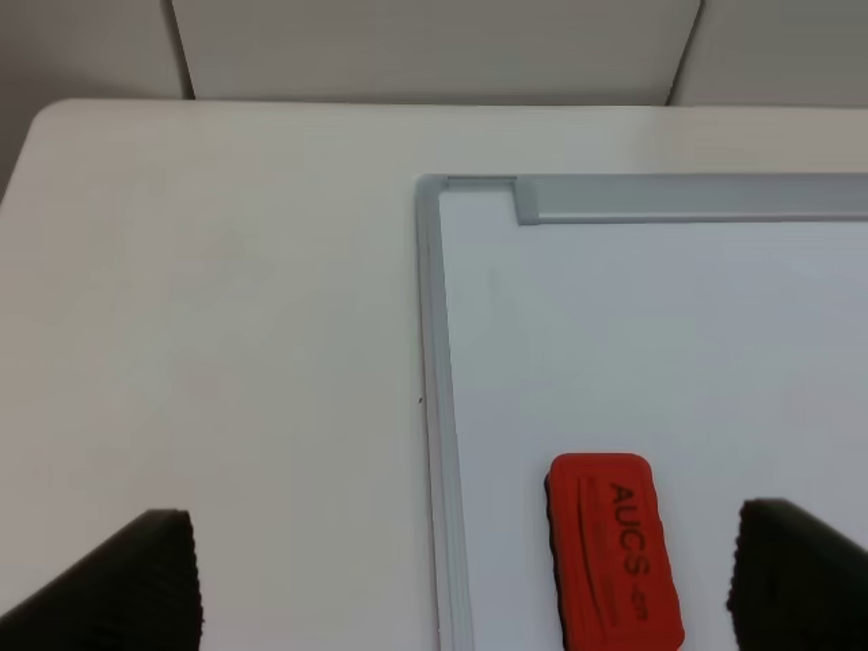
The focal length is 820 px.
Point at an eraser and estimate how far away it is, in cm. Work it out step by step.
Pixel: (612, 548)
Edges: (554, 560), (665, 546)
Span in pixels = √((665 − 554)² + (560 − 546)²) = 112 px
Physical span ≈ 5.7 cm
Depth = focal length × physical span / span in pixels = 820 × 5.7 / 112 = 41.7 cm
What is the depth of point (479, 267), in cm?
56.0
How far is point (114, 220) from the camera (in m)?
0.569
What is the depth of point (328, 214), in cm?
58.4
